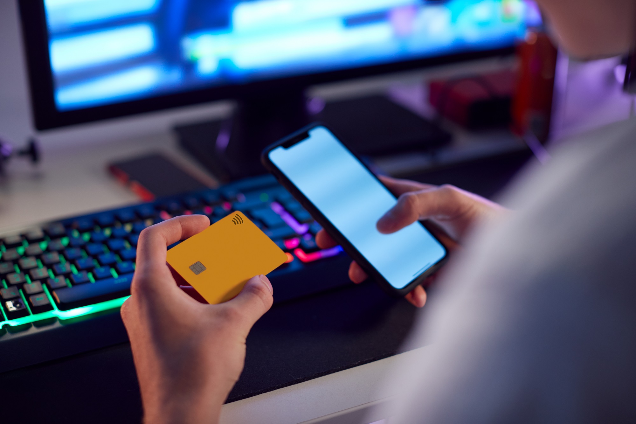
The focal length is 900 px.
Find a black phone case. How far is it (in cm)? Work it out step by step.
Pixel: (330, 226)
Edge pixels: (273, 144), (412, 289)
Size in pixels = √((412 - 273)² + (289 - 144)²) = 201 px
Physical size ≈ 14.8 cm
Depth = focal length × physical size / size in pixels = 900 × 14.8 / 201 = 66.3 cm
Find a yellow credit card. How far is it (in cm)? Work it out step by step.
Pixel: (225, 258)
Edge pixels: (176, 270), (275, 244)
Size in pixels = √((275 - 176)² + (270 - 244)²) = 102 px
Physical size ≈ 6.9 cm
Depth = focal length × physical size / size in pixels = 900 × 6.9 / 102 = 60.9 cm
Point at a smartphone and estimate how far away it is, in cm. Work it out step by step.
Pixel: (353, 207)
Edge pixels: (284, 139), (424, 279)
Size in pixels = √((424 - 284)² + (279 - 139)²) = 198 px
Physical size ≈ 15.0 cm
Depth = focal length × physical size / size in pixels = 900 × 15.0 / 198 = 68.2 cm
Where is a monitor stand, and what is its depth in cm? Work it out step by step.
Pixel: (296, 113)
Edge pixels: (180, 139), (449, 134)
Size in pixels = √((449 - 180)² + (139 - 134)²) = 269 px
Physical size ≈ 26.5 cm
Depth = focal length × physical size / size in pixels = 900 × 26.5 / 269 = 88.7 cm
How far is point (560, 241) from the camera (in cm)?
49.9
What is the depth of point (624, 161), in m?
0.51
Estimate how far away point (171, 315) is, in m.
0.54
